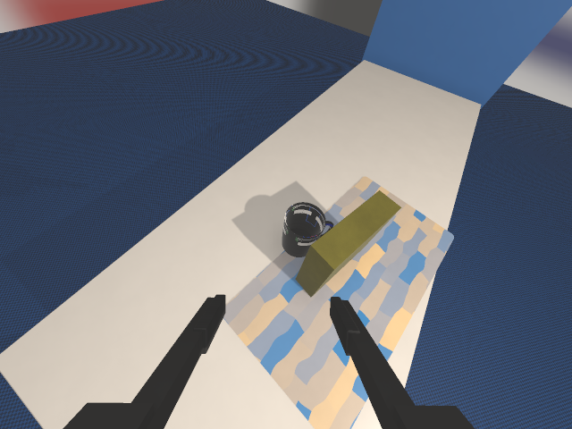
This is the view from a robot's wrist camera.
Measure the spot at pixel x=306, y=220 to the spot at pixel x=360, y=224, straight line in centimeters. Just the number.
16.6

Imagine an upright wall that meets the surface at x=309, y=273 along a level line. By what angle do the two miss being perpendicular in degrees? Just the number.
90

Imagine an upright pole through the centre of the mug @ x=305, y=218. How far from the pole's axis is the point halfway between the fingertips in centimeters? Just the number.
21.5

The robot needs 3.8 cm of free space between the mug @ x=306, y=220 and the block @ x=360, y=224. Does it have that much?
no

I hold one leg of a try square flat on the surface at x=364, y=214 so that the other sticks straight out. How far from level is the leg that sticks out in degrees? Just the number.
90

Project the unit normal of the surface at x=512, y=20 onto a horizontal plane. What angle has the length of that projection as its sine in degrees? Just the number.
90

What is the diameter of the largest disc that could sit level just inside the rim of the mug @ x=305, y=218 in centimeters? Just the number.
8.1

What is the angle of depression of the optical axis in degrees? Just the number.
56

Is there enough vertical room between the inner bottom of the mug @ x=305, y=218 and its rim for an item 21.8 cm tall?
no

